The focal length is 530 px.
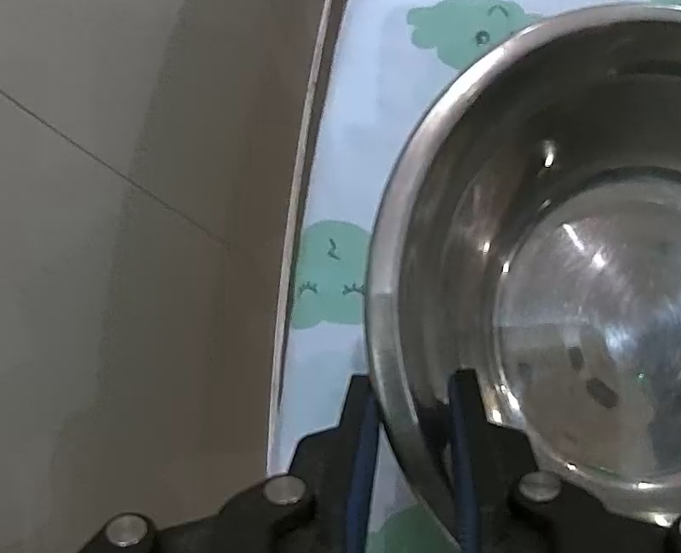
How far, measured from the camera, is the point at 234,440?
2.382ft

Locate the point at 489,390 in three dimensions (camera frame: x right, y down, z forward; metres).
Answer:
(0.046, 0.036, 0.157)

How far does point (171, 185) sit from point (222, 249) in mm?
153

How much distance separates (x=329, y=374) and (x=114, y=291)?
331 mm

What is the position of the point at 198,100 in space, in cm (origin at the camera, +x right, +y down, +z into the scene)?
(-17.1, -20.3, 57.4)

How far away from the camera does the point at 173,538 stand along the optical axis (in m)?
0.075

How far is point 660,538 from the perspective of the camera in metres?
0.063

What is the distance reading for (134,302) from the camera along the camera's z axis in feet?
1.604

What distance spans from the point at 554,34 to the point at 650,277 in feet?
0.296

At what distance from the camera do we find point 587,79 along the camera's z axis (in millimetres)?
138

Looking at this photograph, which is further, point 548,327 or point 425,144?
point 548,327

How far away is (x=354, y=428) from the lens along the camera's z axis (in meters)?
0.100

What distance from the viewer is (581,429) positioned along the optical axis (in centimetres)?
15.5

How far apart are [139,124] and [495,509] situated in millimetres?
486

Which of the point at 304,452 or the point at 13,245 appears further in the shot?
the point at 13,245

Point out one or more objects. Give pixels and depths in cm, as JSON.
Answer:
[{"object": "large steel bowl", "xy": [649, 262], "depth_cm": 15.7}]

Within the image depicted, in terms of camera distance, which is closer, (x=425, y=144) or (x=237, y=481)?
(x=425, y=144)

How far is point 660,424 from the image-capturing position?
0.149 meters
